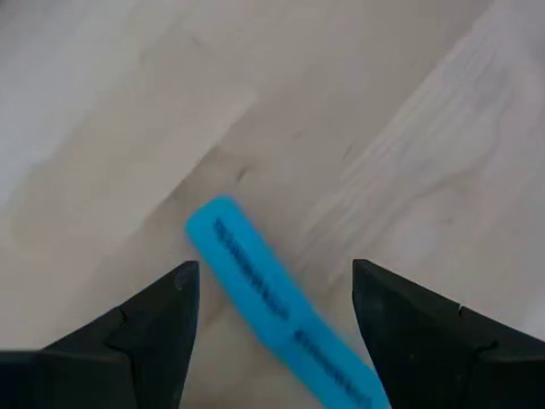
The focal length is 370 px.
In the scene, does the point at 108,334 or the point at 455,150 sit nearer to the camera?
the point at 108,334

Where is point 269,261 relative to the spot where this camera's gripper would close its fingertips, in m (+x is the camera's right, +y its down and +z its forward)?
(-0.001, 0.001, 0.029)

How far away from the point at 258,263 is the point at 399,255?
0.056 metres

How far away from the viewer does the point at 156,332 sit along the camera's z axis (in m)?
0.066

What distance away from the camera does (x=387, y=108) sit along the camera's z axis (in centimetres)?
15.5

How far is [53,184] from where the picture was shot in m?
0.138

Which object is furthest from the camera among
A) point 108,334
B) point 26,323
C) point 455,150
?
point 455,150

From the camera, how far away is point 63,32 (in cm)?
14.5

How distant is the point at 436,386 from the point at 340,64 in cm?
12.5

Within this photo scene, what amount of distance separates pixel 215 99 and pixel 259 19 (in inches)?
1.54

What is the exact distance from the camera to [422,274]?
149 millimetres

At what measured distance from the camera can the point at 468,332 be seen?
0.220 feet

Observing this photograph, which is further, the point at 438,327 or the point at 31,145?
the point at 31,145

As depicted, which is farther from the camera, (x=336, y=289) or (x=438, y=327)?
(x=336, y=289)

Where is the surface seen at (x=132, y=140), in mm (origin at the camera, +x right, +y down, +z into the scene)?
(-57, -26, 143)

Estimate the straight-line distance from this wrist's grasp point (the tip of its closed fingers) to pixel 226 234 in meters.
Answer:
0.035

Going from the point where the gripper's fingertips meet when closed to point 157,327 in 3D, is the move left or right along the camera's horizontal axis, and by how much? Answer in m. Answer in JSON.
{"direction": "left", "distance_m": 0.022}

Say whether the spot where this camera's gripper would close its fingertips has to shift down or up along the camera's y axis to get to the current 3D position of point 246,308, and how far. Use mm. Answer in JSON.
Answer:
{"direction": "down", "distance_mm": 19}

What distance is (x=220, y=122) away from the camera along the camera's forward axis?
148 mm

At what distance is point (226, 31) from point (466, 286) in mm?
141

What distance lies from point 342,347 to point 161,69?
0.130 meters

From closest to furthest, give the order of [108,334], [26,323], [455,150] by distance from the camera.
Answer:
[108,334]
[26,323]
[455,150]

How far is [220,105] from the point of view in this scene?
0.149m

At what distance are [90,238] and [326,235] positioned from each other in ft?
0.304

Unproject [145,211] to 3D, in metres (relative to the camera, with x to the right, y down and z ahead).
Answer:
(-0.050, 0.003, 0.141)

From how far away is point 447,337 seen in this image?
67mm

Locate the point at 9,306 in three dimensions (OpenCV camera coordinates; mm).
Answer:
(-102, 39, 132)
